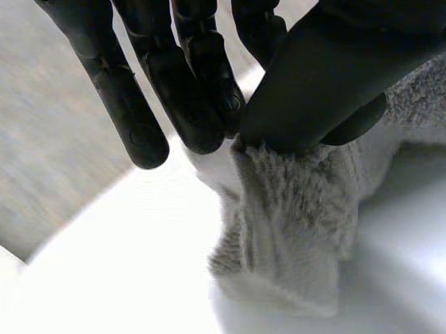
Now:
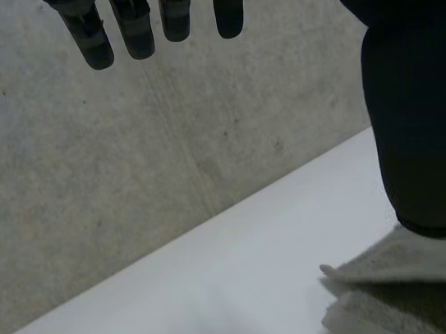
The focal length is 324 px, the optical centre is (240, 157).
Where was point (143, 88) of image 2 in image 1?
out of view
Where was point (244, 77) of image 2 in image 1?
out of view
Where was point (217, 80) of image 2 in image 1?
out of view
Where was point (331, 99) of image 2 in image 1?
out of view
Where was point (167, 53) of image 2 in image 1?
out of view
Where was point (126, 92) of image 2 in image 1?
out of view
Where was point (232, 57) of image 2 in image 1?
out of view
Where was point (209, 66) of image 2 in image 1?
out of view
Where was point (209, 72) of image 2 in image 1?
out of view
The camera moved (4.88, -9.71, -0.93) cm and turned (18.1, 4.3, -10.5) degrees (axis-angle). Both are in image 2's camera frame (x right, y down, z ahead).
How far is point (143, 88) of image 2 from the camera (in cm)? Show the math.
In image 1: out of view, so can't triangulate
Estimated depth ≈ 64.0 cm
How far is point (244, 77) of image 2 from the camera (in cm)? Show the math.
In image 1: out of view, so can't triangulate
Estimated depth ≈ 73.6 cm
